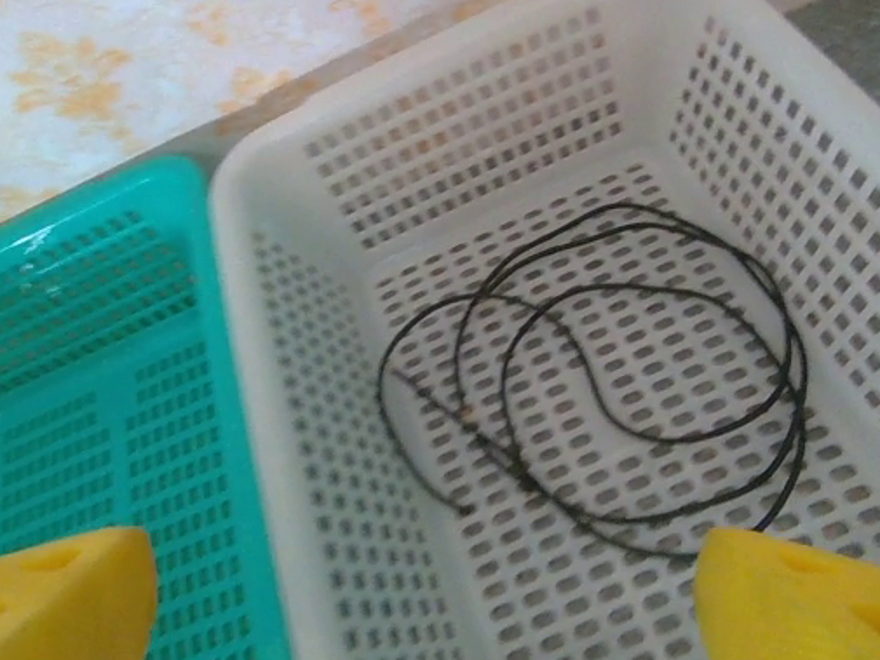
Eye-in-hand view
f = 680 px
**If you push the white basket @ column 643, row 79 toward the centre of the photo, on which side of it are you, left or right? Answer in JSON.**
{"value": "right"}

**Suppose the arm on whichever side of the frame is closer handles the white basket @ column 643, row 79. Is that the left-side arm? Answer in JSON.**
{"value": "no"}

